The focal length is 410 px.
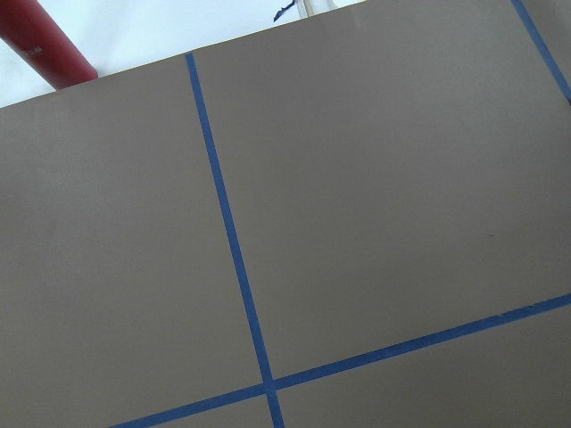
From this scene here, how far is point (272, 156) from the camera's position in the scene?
0.468 m

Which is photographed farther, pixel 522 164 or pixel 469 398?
pixel 522 164

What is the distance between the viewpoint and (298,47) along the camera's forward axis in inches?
19.87

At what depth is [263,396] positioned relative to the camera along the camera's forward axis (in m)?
0.399

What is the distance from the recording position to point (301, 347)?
409mm

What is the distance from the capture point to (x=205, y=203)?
0.459m

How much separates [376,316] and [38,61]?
52.4cm

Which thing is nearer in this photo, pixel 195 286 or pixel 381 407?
pixel 381 407

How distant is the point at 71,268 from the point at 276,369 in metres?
0.246

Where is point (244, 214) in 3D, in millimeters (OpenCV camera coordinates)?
(-45, -2, 451)

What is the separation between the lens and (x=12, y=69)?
2.073 ft

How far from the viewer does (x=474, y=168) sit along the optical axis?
17.51 inches

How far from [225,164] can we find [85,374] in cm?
26.1

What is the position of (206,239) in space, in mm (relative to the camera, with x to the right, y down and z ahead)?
(-85, 25, 447)

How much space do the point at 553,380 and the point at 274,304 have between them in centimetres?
27.0

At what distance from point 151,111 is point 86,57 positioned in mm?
230

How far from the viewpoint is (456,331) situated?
1.315ft

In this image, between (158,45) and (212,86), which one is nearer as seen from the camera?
(212,86)

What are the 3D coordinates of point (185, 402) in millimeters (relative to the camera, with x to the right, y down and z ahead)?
(-98, 181, 403)

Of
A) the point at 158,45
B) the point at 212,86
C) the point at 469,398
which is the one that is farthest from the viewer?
the point at 158,45

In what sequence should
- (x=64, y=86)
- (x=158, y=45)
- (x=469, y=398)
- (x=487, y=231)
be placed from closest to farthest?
(x=469, y=398), (x=487, y=231), (x=64, y=86), (x=158, y=45)

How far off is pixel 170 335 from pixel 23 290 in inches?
6.87

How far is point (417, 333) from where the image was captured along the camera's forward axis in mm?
403
